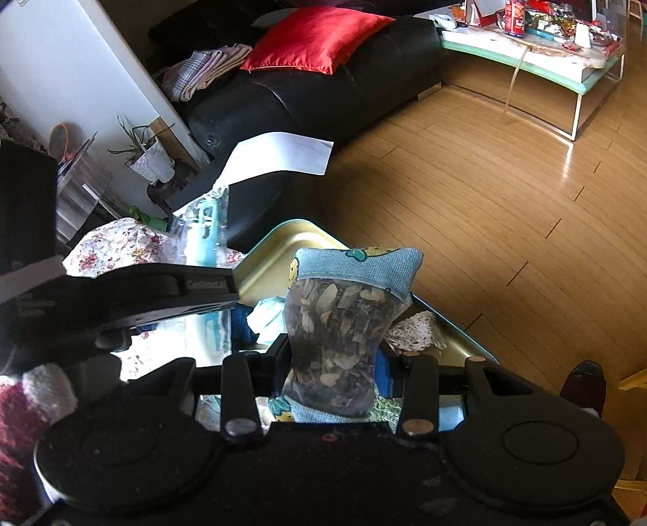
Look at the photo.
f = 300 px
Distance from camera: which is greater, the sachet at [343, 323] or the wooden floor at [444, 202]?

wooden floor

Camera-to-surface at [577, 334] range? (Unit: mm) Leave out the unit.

459

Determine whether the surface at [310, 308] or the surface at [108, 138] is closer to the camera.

surface at [310, 308]

